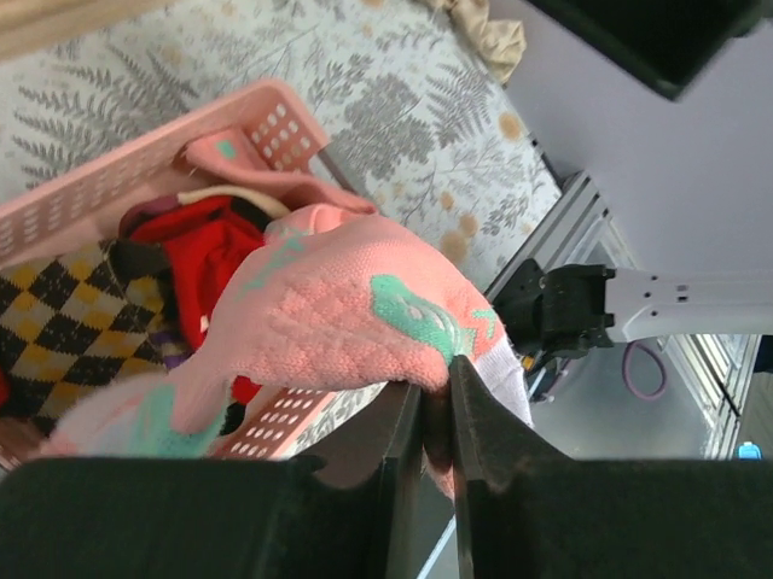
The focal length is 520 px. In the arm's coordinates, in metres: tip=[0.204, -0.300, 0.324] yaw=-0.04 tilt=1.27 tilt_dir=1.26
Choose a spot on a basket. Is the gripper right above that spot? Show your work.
Basket: pixel (64, 216)
Spot straight below the gripper: (169, 415)
Error right in the picture ≈ -0.088 m
Error up in the picture ≈ 0.121 m
Picture right, in the arm's axes = (cos(yaw), sin(yaw)) = (cos(-0.04), sin(-0.04)) = (0.999, -0.040)
Picture up, in the arm's axes = (-sin(yaw), cos(yaw)) = (0.040, 0.999)
Move = error right * picture right + error up * picture up = -0.088 * (0.999, -0.040) + 0.121 * (0.040, 0.999) = (-0.083, 0.124) m
Goal = tip + move = (0.204, -0.300) + (-0.083, 0.124) = (0.121, -0.176) m
Length of the move = sqrt((-0.083)^2 + 0.124^2) = 0.149 m
Lined up (within 0.02 m)? 0.149 >= 0.02, so no
